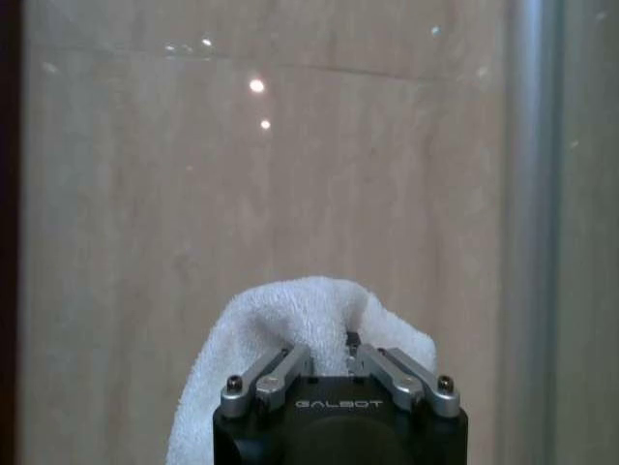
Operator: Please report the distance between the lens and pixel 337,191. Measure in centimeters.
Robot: around 38.2 cm
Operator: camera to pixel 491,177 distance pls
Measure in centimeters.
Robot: around 40.6 cm
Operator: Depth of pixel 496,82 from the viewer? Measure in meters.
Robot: around 0.405 m
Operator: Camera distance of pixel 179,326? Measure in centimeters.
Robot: around 36.0 cm
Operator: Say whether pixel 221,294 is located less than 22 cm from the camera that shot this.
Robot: no
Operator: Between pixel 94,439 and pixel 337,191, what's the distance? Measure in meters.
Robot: around 0.353 m
